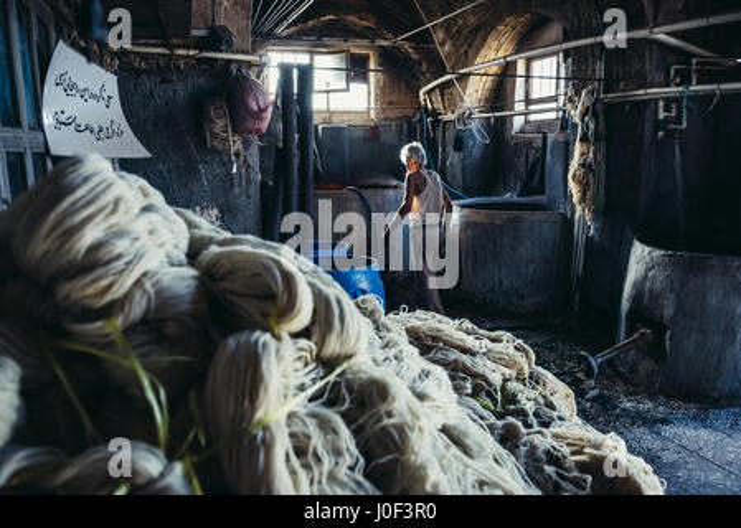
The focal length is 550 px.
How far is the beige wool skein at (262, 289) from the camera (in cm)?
140.8
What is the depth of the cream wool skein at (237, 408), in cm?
121.5
